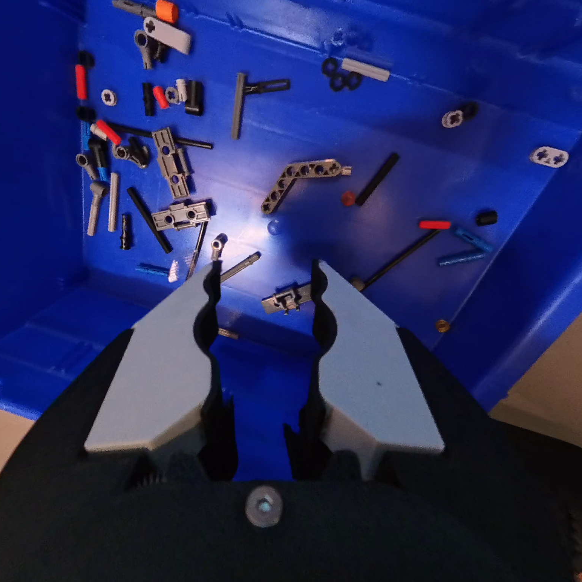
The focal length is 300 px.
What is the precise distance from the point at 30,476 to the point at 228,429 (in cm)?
12.8

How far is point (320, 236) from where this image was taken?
0.637 feet

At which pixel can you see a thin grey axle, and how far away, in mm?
(239, 266), 202 mm

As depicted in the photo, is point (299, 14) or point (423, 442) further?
point (299, 14)

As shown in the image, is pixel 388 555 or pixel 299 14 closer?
pixel 388 555

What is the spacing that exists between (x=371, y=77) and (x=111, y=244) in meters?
0.19

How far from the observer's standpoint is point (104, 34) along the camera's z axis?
6.14 inches

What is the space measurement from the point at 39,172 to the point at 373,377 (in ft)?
0.66

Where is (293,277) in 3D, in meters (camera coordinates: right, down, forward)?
(0.000, -0.009, 0.208)

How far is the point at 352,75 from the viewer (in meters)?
0.16

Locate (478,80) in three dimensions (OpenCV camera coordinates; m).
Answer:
(0.079, -0.089, 0.138)

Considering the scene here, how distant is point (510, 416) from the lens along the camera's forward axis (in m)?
0.25

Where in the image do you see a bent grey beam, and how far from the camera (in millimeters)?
(290,172), 177 millimeters

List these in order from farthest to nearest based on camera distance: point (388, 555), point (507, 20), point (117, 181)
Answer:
point (117, 181)
point (507, 20)
point (388, 555)

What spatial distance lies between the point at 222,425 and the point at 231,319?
0.259 ft

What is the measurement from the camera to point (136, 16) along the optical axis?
15.2 centimetres

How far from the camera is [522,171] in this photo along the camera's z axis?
0.17 m

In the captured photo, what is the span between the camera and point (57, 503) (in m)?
0.05

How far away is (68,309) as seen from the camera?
0.666 feet

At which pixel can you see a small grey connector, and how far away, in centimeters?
[287, 299], 21.1 centimeters
